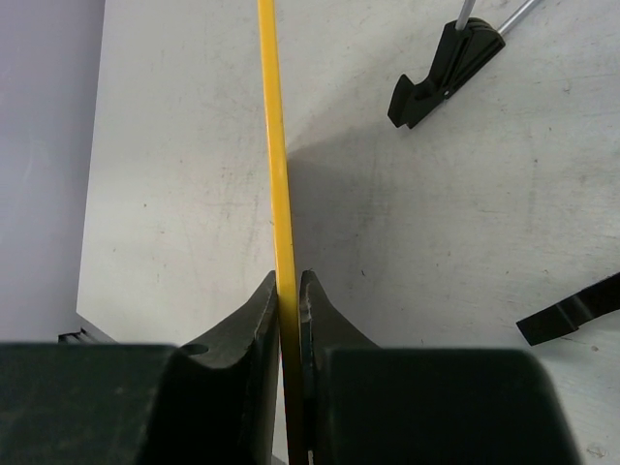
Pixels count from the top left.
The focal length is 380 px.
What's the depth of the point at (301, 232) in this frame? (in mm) 319
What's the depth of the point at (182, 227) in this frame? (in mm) 455
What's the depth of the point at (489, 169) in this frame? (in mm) 219
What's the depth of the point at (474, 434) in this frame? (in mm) 30
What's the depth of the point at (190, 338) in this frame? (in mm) 429
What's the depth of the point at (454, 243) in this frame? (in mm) 231
